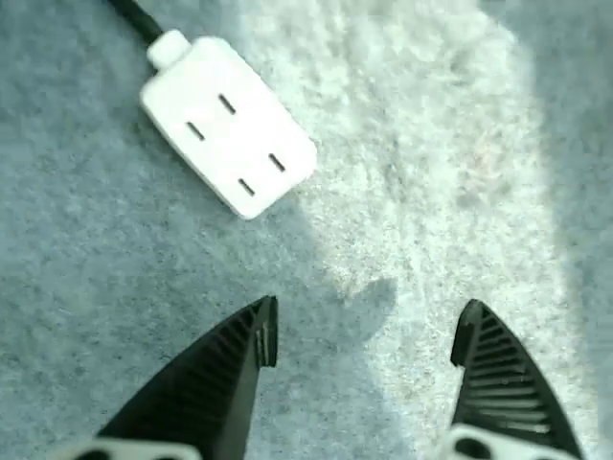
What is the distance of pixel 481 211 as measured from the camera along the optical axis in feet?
0.514

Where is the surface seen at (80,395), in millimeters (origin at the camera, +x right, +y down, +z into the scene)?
(-105, 73, 192)

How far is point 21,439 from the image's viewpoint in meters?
0.203

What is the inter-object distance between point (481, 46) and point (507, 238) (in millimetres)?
68

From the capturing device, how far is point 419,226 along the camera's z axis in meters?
0.160

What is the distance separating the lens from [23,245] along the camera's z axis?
0.536 ft

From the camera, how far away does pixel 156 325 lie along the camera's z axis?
0.177m

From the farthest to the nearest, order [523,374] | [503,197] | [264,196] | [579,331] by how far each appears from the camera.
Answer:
[579,331] → [503,197] → [264,196] → [523,374]

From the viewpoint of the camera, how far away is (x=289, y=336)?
0.587 ft

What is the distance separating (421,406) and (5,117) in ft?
0.642

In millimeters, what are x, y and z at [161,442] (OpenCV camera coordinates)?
(-28, 37, 77)

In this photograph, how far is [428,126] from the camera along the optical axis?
0.475 feet

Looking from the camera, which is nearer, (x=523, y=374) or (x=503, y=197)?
(x=523, y=374)

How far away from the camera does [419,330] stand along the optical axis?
17.8cm

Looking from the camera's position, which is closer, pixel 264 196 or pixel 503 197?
pixel 264 196

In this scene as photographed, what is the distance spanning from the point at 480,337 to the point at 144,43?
130 mm

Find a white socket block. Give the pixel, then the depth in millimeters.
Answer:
(227,141), 125 millimeters

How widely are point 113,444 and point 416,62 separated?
128mm
